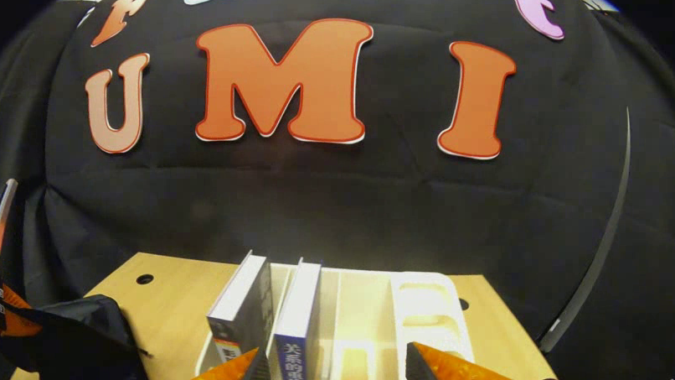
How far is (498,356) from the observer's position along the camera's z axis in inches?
14.49

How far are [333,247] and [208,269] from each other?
0.375 metres

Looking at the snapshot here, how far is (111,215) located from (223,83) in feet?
1.854

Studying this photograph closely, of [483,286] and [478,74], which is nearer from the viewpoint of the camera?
[478,74]

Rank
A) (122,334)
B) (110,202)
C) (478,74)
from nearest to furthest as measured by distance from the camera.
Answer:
(122,334) → (478,74) → (110,202)

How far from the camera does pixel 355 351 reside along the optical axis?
411 millimetres

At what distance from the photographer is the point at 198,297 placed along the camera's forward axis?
1.780ft

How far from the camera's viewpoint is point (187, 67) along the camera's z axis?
47.3 cm

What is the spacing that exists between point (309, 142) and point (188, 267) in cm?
54.0

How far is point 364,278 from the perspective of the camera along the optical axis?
0.406m

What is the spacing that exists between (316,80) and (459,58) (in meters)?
0.290

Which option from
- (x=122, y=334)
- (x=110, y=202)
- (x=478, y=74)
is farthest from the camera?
(x=110, y=202)

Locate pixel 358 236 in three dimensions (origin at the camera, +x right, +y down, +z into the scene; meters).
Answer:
(0.051, 0.124, 0.618)

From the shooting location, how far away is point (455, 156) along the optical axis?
52.3 cm

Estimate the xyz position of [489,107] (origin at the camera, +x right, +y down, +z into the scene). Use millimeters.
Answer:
(314, -208, 472)

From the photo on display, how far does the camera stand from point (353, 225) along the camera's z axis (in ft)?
1.985

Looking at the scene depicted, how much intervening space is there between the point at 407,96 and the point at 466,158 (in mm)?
189

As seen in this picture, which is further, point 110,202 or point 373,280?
point 110,202

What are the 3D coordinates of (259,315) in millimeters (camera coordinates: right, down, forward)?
(-104, 186, 308)

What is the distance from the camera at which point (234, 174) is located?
22.56 inches

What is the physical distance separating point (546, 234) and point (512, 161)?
0.277 m

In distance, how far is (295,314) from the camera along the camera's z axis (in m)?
0.240

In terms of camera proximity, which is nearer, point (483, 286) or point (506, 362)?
point (506, 362)
